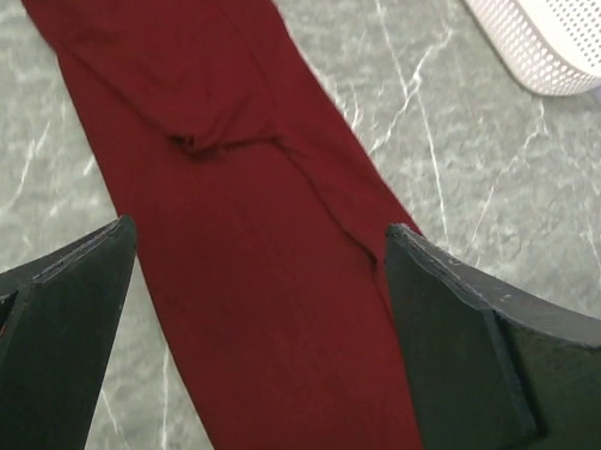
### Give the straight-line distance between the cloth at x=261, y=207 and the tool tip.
It measures 28.1 centimetres.

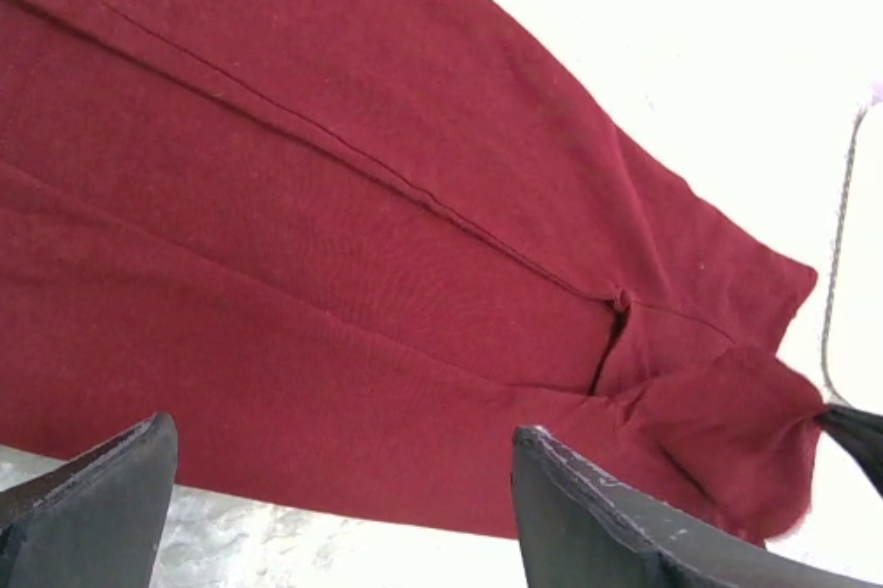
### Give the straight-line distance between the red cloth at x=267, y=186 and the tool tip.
It measures 16.3 centimetres.

